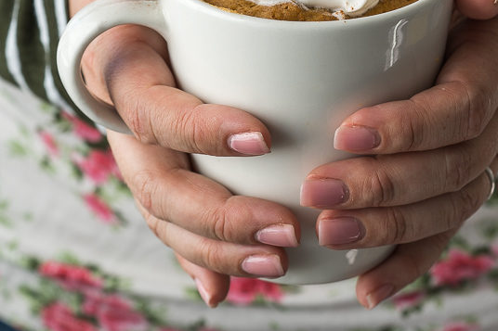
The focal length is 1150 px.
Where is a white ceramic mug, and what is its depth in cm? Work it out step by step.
Location: (283, 59)
Edge pixels: (58, 59), (442, 57)
Apparent size = sqrt((442 - 58)^2 + (59 - 57)^2) = 384 px
Real size ≈ 11.9 cm
Depth = focal length * real size / apparent size = 1150 * 11.9 / 384 = 35.6 cm
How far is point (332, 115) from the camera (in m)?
0.351
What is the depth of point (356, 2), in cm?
35.6
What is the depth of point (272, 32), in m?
0.334
